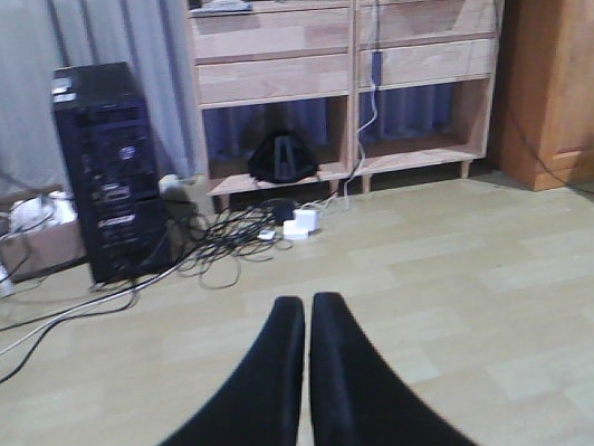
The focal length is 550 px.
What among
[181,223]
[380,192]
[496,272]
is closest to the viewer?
[496,272]

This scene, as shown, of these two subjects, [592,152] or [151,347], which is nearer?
[151,347]

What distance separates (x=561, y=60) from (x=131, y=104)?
151.5 cm

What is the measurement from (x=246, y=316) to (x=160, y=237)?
409 millimetres

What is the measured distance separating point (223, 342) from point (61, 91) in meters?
0.900

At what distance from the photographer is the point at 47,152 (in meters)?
2.273

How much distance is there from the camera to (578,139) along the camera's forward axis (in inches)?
85.79

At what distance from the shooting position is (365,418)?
7.3cm

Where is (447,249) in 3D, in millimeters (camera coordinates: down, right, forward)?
(92, 514, 1891)

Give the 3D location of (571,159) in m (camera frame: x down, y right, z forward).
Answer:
(-0.257, 1.105, 2.214)

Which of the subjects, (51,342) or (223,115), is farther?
(223,115)

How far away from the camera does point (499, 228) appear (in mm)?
1997

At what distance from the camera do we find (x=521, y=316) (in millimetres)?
1569

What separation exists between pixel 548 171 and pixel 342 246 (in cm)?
94.4

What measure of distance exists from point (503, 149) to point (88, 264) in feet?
5.679

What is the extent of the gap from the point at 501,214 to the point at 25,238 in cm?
167.0

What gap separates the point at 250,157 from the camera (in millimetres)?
2238

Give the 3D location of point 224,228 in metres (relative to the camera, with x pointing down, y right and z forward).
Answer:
(0.021, -0.269, 2.080)

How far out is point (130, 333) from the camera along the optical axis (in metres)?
1.588

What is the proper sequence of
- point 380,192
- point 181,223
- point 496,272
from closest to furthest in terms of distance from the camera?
point 496,272, point 181,223, point 380,192

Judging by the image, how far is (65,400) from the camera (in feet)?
4.531

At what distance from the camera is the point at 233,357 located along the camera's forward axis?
148.2 centimetres

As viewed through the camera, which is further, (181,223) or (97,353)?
(181,223)
